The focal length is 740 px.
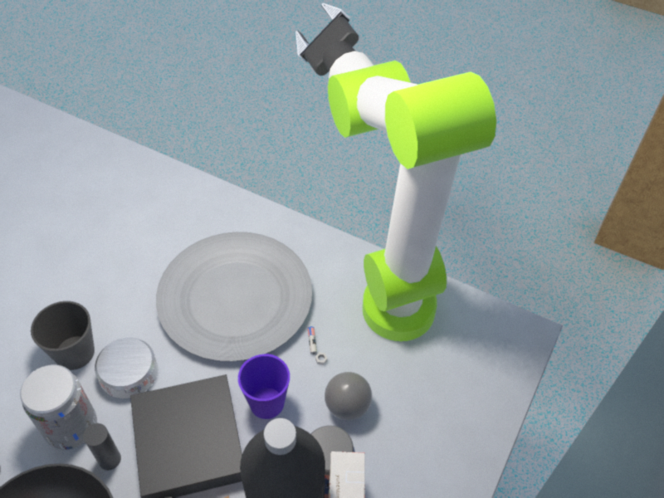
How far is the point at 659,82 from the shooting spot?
8.598 ft

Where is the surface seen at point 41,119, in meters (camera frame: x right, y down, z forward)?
(-0.553, -0.247, 1.406)

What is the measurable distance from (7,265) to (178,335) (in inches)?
12.86

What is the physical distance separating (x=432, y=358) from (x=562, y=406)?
0.888 meters

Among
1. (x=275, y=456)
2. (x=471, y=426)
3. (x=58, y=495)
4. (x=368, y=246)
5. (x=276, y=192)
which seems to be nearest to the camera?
(x=275, y=456)

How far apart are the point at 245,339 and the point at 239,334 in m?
0.016

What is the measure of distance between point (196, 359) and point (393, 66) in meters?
0.510

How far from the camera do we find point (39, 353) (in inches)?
43.23

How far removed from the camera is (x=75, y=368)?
42.43 inches

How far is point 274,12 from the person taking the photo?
9.290 feet

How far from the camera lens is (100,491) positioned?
935 mm

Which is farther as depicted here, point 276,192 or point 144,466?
point 276,192

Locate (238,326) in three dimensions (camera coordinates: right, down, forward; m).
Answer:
(-0.143, 0.118, 1.128)

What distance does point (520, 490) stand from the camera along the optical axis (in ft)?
5.632

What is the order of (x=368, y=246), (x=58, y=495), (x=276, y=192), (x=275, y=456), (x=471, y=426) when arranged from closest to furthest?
(x=275, y=456), (x=58, y=495), (x=471, y=426), (x=368, y=246), (x=276, y=192)

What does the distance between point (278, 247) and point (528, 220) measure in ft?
4.008

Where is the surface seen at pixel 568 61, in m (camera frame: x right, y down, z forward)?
(0.858, -0.683, 2.685)

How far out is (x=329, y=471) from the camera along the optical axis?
2.947 ft

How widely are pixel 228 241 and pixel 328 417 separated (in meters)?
0.344

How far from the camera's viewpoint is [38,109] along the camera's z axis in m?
1.421

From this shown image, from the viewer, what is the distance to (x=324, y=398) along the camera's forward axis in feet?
3.352

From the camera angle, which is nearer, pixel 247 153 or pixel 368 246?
pixel 368 246

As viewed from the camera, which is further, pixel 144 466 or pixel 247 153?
pixel 247 153
